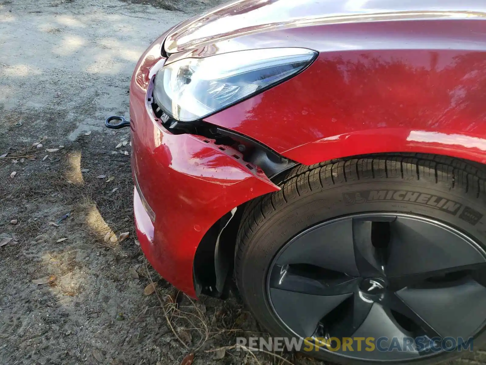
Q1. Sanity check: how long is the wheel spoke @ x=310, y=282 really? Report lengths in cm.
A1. That's around 20.3 centimetres.

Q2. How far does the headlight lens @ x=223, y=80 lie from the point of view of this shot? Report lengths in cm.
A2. Maybe 103.8 centimetres.

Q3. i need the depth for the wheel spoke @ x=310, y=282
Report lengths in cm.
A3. Approximately 113.3 centimetres.

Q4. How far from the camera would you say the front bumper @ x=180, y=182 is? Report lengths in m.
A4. Depth: 1.044 metres.

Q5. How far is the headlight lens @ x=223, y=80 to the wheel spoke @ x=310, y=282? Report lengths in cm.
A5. 51.0 centimetres or so.

